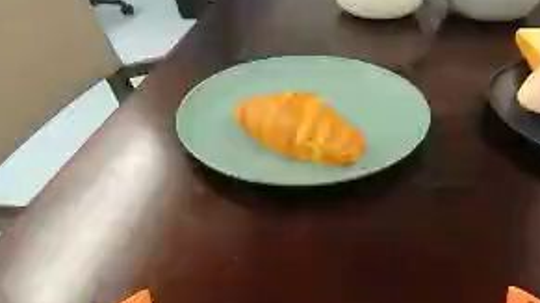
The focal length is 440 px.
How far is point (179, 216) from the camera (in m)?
0.361
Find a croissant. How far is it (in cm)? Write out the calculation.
Location: (294, 123)
Endpoints: (295, 156), (305, 94)
Size in pixels = √((305 - 295)² + (156 - 94)²) = 63 px
True size ≈ 6.0 cm
Distance from the camera = focal length · true size / size in pixels = 440 · 6.0 / 63 = 41.9 cm
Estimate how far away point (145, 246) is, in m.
0.336
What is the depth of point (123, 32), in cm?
270.1
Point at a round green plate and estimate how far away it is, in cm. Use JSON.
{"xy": [372, 95], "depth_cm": 49.5}
